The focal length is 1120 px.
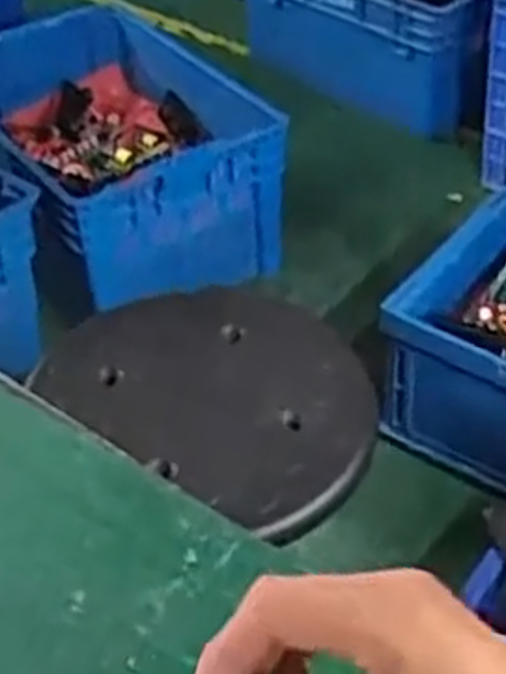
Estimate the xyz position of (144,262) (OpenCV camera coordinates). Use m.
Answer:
(-0.161, -0.114, 1.700)

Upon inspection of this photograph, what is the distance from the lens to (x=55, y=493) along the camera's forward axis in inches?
25.03

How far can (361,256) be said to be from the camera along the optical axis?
1964mm

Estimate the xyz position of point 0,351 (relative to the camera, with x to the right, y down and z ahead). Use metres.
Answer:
(-0.343, 0.018, 1.582)

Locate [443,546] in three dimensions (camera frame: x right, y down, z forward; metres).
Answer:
(0.253, 0.275, 1.500)

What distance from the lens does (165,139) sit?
1.925 meters

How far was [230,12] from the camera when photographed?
2.724m

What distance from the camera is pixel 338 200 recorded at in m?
1.967

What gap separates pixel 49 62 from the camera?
197.0 centimetres

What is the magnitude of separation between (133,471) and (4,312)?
983mm

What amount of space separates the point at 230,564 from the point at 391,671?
22.9 cm

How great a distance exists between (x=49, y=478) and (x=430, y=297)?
0.977 m

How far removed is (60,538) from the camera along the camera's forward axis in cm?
61.3

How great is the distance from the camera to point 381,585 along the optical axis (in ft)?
1.307

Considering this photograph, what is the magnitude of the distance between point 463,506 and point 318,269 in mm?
538

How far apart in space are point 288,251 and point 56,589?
136.3 cm

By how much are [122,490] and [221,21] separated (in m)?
2.347

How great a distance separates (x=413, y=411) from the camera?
1.584 m
